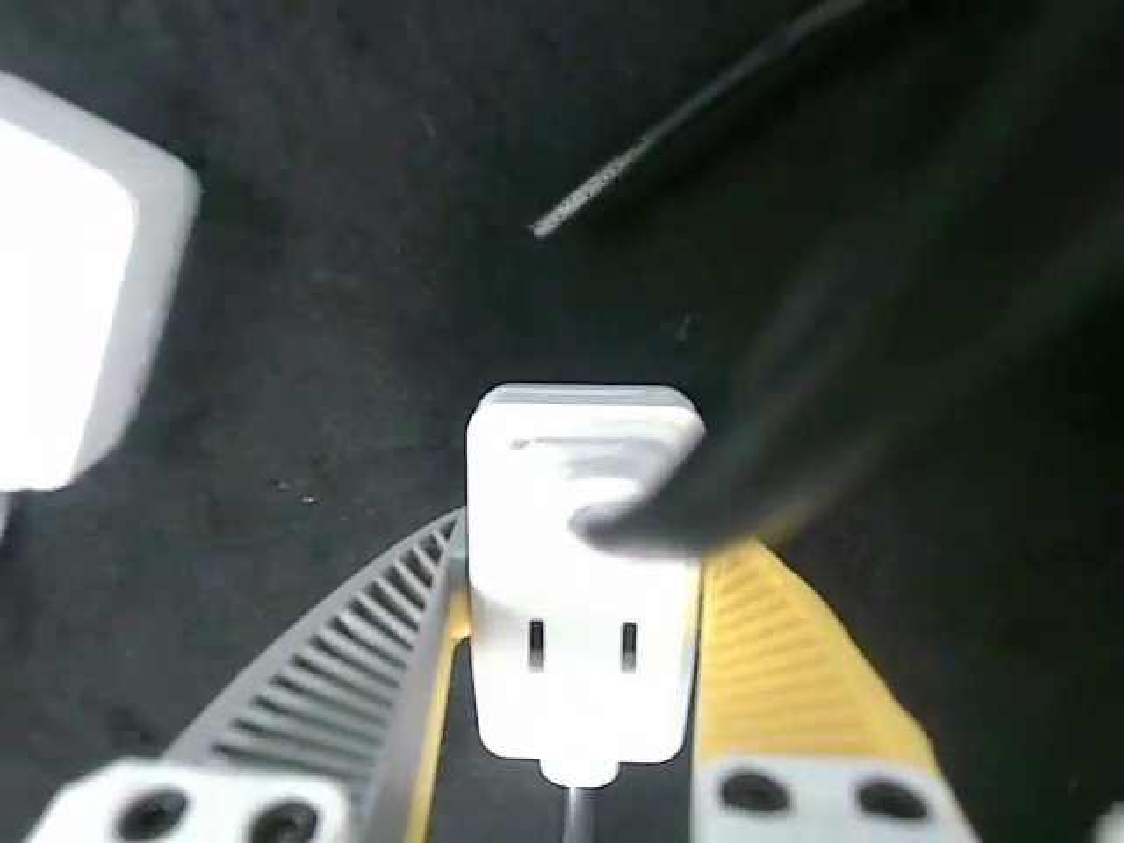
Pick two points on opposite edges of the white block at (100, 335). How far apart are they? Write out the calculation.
Actual size ≈ 5.0 cm
Endpoints: (100, 120), (100, 459)
Size in pixels = 459 - 120 = 339 px
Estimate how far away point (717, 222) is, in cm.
11.5
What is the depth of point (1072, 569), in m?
0.13
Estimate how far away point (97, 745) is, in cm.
15.8
